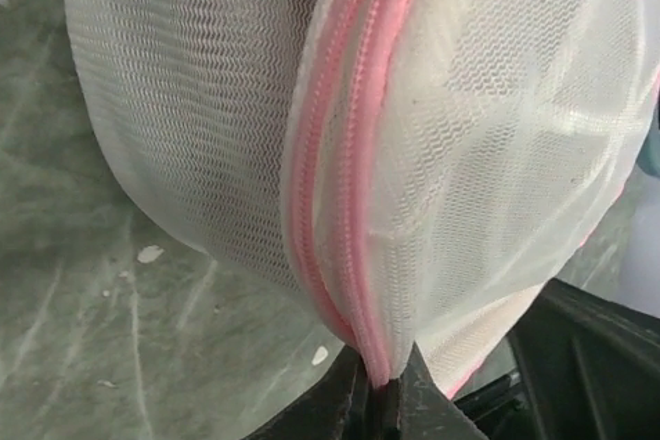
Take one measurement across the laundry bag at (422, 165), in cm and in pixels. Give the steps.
Physical size ≈ 15.1 cm
Edges: (110, 165), (631, 165)
Apparent size = 631 − 110 = 521 px
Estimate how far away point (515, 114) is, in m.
0.130
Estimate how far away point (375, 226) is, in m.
0.114
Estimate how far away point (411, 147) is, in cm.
11.3
